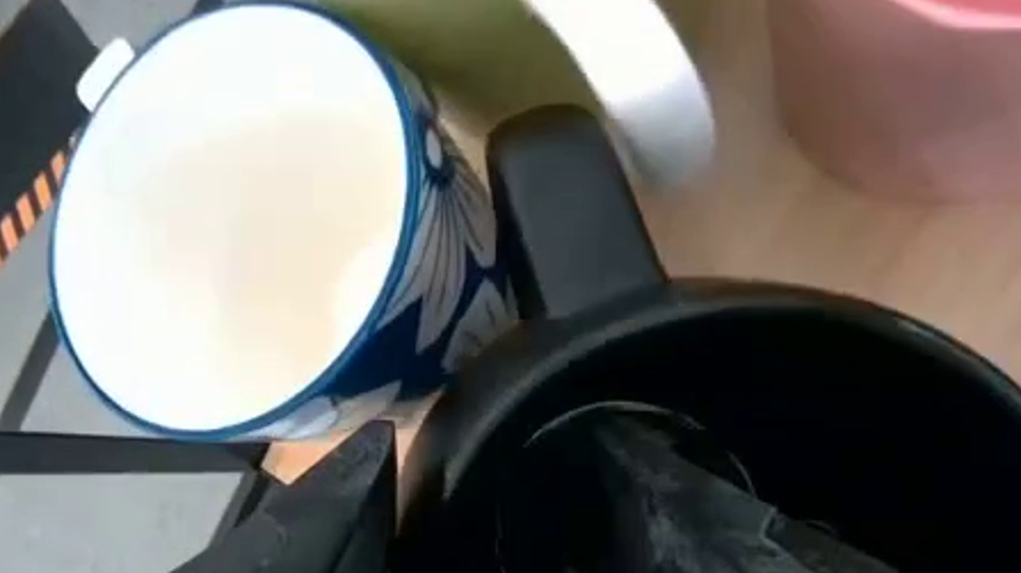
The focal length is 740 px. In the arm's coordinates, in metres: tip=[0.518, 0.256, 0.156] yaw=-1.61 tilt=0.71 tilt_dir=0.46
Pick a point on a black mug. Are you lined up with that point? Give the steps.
Black mug: pixel (766, 398)
Spot straight below the gripper: (496, 464)
Offset right in the image: about 0.039 m
Offset up in the image: about 0.012 m
Image right, in the arm's axes = (cos(yaw), sin(yaw)) = (cos(-1.61), sin(-1.61)) = (-0.039, -0.999)
Image up, in the arm's axes = (-sin(yaw), cos(yaw)) = (0.999, -0.039)
Move = offset right * image right + offset up * image up = 0.039 * (-0.039, -0.999) + 0.012 * (0.999, -0.039) = (0.010, -0.039) m
Goal = tip + move = (0.518, 0.256) + (0.010, -0.039) = (0.528, 0.217) m
Distance to move = sqrt(0.010^2 + (-0.039)^2) = 0.040 m
Lined up (within 0.02 m)? 0.040 >= 0.02, so no
